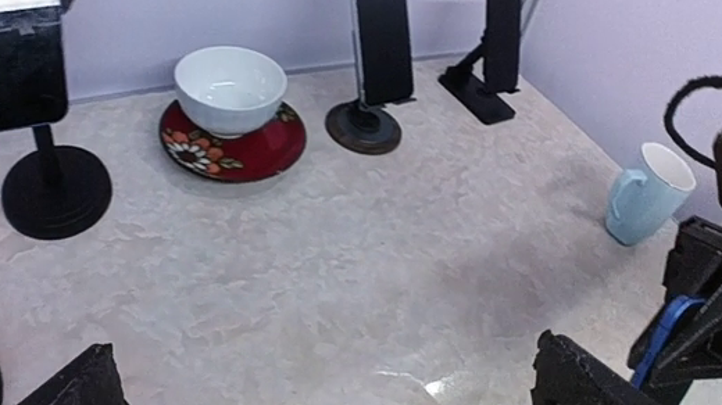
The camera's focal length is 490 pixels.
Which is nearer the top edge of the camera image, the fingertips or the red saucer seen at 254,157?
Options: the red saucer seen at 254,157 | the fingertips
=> the red saucer seen at 254,157
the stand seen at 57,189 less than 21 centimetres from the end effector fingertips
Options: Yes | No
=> No
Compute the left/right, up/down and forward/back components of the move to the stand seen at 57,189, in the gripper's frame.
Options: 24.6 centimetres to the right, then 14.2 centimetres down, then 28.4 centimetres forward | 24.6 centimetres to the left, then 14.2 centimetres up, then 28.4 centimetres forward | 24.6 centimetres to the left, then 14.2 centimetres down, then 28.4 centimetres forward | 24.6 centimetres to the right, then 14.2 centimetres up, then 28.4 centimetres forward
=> 24.6 centimetres to the left, then 14.2 centimetres down, then 28.4 centimetres forward
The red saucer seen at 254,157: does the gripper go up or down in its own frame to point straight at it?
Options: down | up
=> down
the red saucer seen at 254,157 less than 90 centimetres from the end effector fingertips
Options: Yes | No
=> Yes
